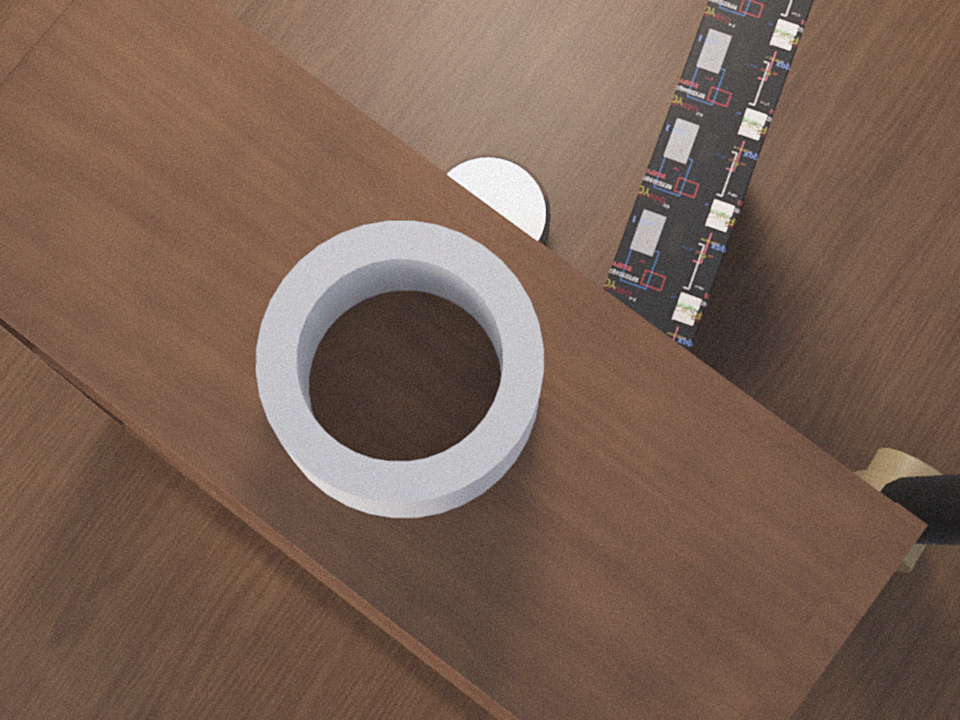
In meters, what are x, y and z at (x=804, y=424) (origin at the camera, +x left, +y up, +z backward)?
(-0.219, -0.043, -1.203)

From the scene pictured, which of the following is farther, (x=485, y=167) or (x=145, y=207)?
(x=485, y=167)

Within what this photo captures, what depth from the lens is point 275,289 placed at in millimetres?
709

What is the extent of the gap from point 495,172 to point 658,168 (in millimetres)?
278

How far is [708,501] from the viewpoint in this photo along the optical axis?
2.268ft

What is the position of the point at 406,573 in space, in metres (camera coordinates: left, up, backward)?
(0.028, -0.082, -0.686)

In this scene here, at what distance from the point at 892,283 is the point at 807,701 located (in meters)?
0.29

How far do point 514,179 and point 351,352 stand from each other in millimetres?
517

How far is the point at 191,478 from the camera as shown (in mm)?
1182

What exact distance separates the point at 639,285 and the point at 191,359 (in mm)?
299

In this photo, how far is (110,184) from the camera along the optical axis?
0.72m

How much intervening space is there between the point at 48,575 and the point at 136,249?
529mm

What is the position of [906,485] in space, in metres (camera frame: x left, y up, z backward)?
(-0.249, -0.073, -1.042)

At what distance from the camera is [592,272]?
4.019 feet

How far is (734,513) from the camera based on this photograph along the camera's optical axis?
2.265 ft

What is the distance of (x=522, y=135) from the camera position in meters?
1.25

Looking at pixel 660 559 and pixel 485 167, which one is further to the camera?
pixel 485 167

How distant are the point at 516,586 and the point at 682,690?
0.07 metres

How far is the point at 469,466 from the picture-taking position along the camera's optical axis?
64.6cm

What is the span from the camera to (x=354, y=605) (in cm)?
116.5

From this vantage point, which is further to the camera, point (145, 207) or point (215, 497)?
point (215, 497)
